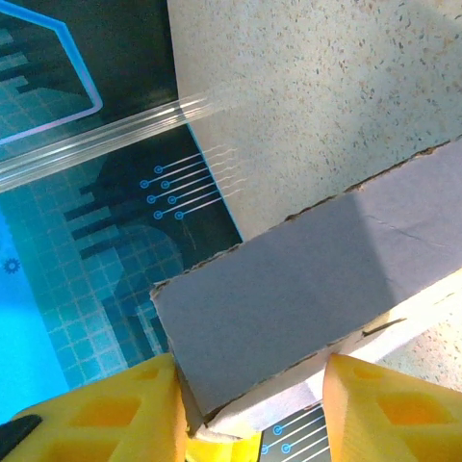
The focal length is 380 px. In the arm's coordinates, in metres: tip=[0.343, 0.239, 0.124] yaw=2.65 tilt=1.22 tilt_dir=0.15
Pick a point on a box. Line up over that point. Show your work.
Box: pixel (307, 291)
Spot straight below the gripper: (398, 305)
Gap right in the image ≈ -0.008 m
Gap up in the image ≈ 0.019 m
Image right, in the arm's axes = (cos(yaw), sin(yaw)) = (cos(2.65), sin(2.65)) = (-0.882, 0.472)
Image up, in the arm's axes = (-sin(yaw), cos(yaw)) = (-0.472, -0.882)
Move = gap right × image right + gap up × image up = -0.008 × (-0.882, 0.472) + 0.019 × (-0.472, -0.882) = (-0.002, -0.021) m
Goal = tip + move = (0.343, 0.239) + (-0.002, -0.021) = (0.341, 0.218) m
Length of the move = √((-0.002)² + (-0.021)²) = 0.021 m
Lined up before moving (within 0.02 m)? 0.021 ≥ 0.02, so no
